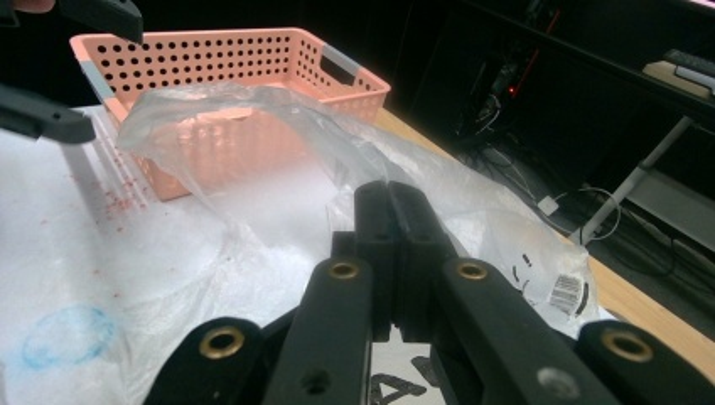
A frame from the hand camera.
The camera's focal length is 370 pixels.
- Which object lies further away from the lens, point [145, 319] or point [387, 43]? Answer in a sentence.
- I'd go with point [387, 43].
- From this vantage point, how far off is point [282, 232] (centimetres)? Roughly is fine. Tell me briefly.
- Looks like 34 centimeters.
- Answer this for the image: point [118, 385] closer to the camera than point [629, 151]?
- yes
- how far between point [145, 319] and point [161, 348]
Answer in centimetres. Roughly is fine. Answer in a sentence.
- It's about 3 centimeters.
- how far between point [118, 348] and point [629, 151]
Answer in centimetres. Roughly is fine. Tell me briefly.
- Estimated: 170 centimeters.
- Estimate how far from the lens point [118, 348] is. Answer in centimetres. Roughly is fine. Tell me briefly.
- Somewhere near 24 centimeters.
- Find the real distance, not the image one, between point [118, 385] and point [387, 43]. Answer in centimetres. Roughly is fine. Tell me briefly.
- Approximately 139 centimeters.
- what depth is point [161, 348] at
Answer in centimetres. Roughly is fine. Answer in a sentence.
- It's about 25 centimeters away.
